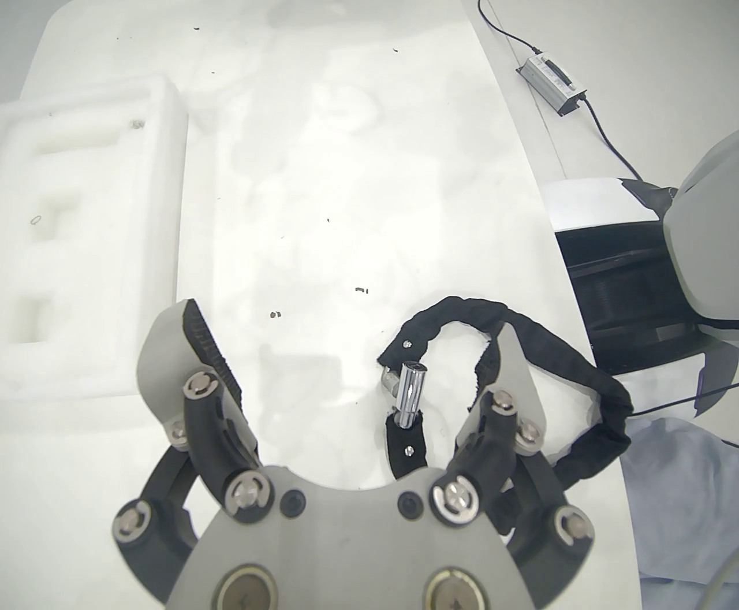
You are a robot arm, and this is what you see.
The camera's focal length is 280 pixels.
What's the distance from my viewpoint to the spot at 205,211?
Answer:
around 265 mm
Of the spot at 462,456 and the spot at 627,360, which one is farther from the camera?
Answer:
the spot at 627,360
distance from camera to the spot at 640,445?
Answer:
around 362 mm
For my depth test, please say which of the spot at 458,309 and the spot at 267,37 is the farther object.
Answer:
the spot at 267,37
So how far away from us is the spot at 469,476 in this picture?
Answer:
around 66 mm
